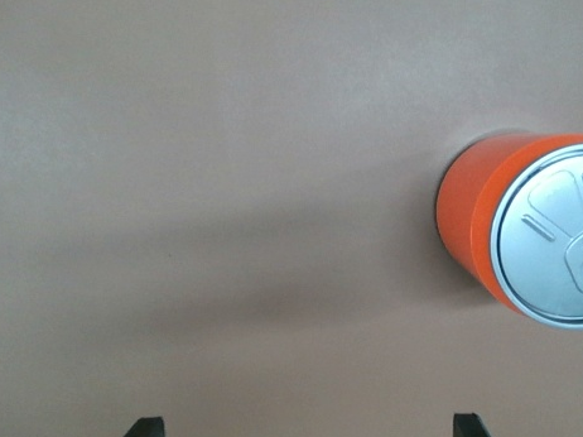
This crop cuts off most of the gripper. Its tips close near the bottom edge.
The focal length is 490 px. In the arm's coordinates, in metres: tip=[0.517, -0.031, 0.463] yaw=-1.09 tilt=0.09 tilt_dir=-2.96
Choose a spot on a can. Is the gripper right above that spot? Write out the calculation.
Can: at (562, 220)
Where the gripper would land: (340, 216)
Gap right in the picture: about 0.196 m
Gap up in the picture: about 0.025 m
Picture right, in the arm's axes = (cos(yaw), sin(yaw)) = (cos(-1.09), sin(-1.09)) = (0.462, -0.887)
Picture up, in the arm's axes = (-sin(yaw), cos(yaw)) = (0.887, 0.462)
Move = gap right * picture right + gap up * picture up = 0.196 * (0.462, -0.887) + 0.025 * (0.887, 0.462) = (0.113, -0.162) m
Target = tip + move = (0.517, -0.031) + (0.113, -0.162) = (0.630, -0.193) m
Distance to move = sqrt(0.113^2 + (-0.162)^2) = 0.198 m
Lined up (within 0.02 m)? 0.198 >= 0.02, so no
